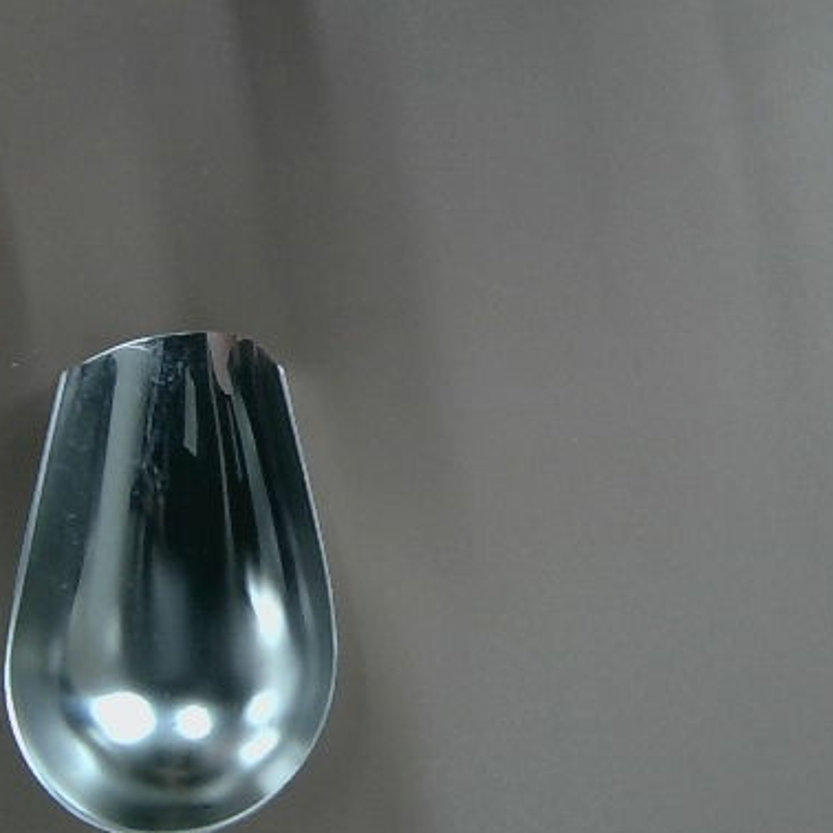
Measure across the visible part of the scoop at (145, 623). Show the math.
Real size: about 9.7 cm
Endpoints: (9, 623), (336, 623)
Apparent size = 336 - 9 = 327 px
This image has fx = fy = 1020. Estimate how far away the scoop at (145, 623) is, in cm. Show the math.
Distance from the camera = focal length * real size / apparent size = 1020 * 9.7 / 327 = 30.3 cm
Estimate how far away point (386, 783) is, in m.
0.34
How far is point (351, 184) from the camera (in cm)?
33.3
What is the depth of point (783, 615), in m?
0.33
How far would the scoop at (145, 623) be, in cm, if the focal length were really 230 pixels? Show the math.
Distance from the camera = focal length * real size / apparent size = 230 * 9.7 / 327 = 6.8 cm
